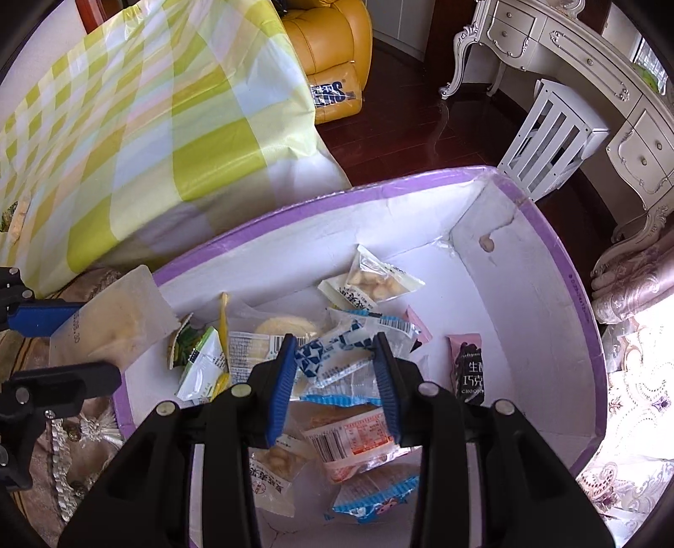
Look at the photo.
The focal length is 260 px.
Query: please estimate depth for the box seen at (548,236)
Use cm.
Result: That's 14.0cm.
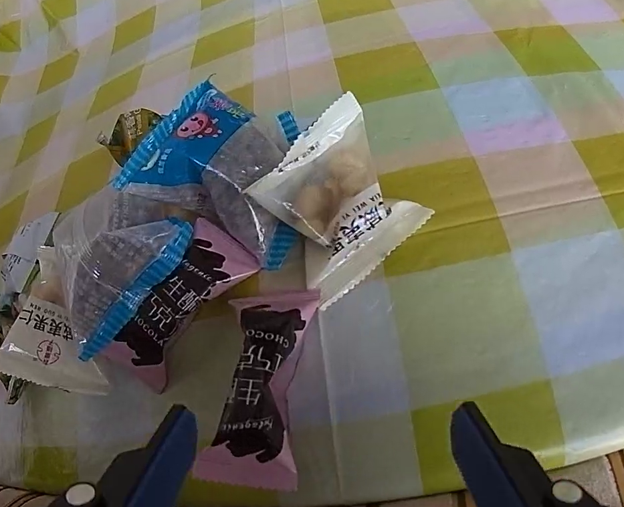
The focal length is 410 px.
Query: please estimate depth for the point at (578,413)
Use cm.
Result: That's 12.2cm.
